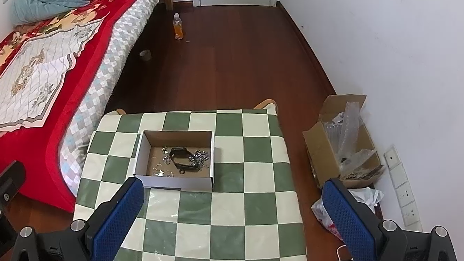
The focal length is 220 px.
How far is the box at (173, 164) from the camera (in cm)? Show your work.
Real size: about 14.0 cm
Edges: (173, 189), (174, 130)
Size in the image = sqrt((174 - 173)^2 + (189 - 130)^2) = 59 px
Depth = focal length * real size / size in the image = 220 * 14.0 / 59 = 52.2 cm
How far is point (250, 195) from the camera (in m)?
0.480
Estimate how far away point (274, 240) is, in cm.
41.2
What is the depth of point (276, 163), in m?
0.535
